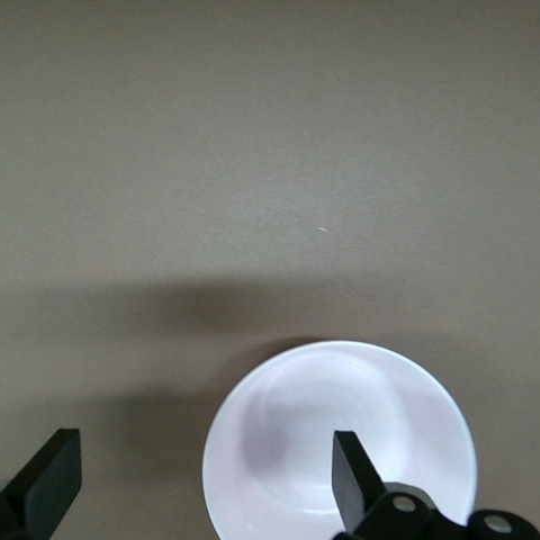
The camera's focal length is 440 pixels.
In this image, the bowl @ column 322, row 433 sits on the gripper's right.
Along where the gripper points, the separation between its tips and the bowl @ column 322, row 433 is 67 millimetres.
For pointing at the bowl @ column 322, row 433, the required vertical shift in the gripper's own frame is down.
